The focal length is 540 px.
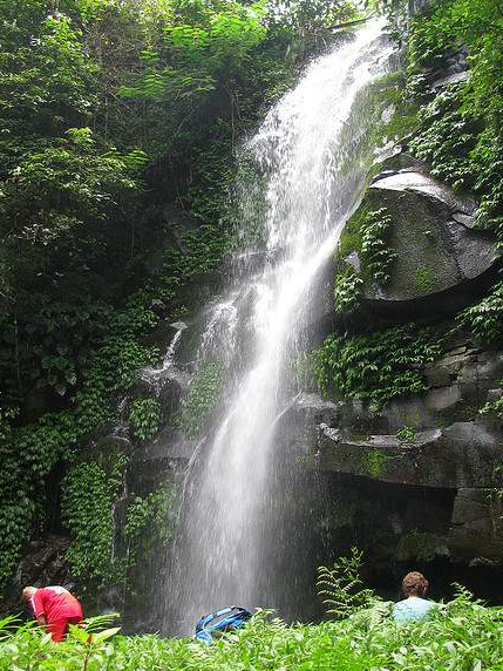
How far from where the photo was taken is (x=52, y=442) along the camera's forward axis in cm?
1031

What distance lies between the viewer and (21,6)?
39.4 feet

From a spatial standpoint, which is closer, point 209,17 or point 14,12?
point 14,12

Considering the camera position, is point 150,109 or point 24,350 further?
point 150,109

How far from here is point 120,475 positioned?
9.59 meters

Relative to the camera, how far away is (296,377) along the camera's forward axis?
8.90 meters

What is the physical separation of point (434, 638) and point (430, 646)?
0.26 metres

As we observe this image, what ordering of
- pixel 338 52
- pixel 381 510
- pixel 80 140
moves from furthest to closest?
pixel 338 52 > pixel 80 140 > pixel 381 510

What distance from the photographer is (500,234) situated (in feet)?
24.2

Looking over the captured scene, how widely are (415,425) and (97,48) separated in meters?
12.9

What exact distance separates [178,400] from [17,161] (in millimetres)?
5778

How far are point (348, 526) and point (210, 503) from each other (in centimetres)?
228

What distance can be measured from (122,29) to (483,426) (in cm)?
1396

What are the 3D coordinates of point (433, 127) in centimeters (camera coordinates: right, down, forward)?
(307, -351, 925)

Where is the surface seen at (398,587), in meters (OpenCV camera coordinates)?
(1.94, 3.33, 7.07)

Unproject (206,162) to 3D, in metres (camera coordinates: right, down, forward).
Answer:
(-1.24, -4.79, 15.13)

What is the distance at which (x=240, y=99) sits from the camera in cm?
1600

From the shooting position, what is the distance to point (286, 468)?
26.0 ft

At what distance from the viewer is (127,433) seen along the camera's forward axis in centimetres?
1019

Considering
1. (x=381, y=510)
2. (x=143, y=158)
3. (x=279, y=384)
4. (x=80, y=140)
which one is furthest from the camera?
(x=143, y=158)

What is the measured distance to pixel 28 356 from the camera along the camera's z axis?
1104cm

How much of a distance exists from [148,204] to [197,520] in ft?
29.5
